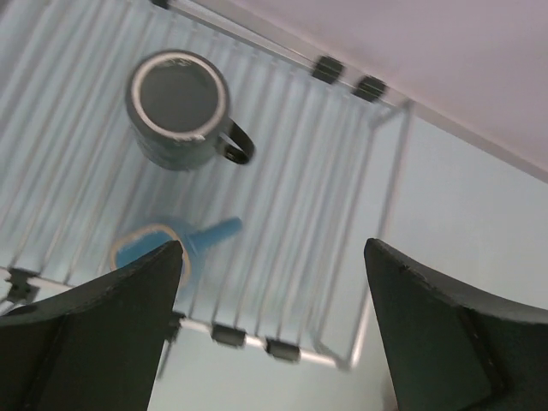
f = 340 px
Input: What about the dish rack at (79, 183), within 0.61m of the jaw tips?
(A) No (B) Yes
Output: B
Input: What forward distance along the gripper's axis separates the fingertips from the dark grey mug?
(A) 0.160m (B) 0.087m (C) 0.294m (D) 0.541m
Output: A
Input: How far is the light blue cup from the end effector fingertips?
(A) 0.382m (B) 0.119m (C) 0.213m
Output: B
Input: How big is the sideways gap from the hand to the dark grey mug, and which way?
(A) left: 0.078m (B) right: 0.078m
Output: A
